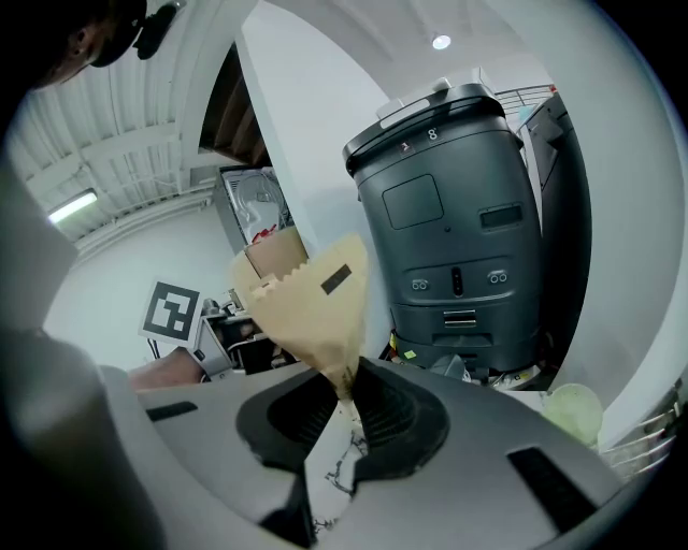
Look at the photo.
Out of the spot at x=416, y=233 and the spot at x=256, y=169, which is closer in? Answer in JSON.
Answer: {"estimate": "spot at x=416, y=233"}
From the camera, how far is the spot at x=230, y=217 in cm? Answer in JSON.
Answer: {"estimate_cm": 118.8}
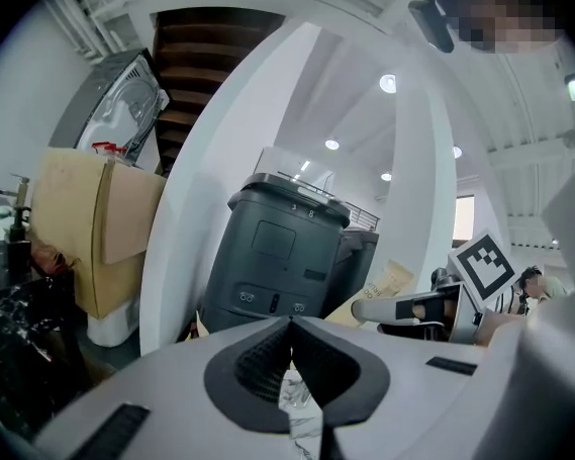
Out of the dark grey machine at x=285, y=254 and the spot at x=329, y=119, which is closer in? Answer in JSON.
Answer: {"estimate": "dark grey machine at x=285, y=254"}
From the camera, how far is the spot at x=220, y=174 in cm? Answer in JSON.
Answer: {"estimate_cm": 70.2}
